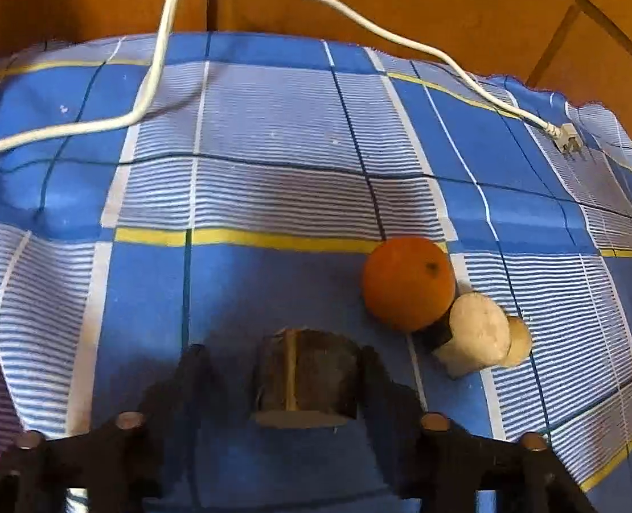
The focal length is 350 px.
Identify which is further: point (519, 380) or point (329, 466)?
point (519, 380)

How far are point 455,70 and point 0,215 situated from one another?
1.149ft

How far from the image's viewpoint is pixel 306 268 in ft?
0.48

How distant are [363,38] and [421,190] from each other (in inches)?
7.13

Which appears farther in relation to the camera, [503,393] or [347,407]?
[503,393]

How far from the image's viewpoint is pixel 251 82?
20.8cm

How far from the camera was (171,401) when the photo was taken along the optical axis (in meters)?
0.08

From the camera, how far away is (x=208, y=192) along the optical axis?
153mm

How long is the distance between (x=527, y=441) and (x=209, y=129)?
193 millimetres

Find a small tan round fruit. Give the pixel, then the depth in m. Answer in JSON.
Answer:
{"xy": [517, 348], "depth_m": 0.136}

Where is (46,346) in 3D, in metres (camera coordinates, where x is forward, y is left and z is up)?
(0.088, 0.089, -0.030)

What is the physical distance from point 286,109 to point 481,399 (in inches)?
7.52

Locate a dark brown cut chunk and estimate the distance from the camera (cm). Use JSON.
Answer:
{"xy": [306, 383], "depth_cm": 9.3}

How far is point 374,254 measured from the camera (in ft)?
0.44

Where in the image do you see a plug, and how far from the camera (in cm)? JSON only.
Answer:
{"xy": [568, 144], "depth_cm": 27.8}

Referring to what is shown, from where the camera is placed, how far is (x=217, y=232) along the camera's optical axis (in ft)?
0.47

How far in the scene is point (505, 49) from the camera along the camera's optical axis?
0.999 feet

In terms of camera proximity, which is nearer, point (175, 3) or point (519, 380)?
point (175, 3)

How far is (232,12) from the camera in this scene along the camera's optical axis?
0.827 ft

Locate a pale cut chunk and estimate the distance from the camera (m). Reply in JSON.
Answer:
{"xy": [477, 334], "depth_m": 0.129}

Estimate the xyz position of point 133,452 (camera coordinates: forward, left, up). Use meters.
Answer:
(0.063, 0.041, -0.046)
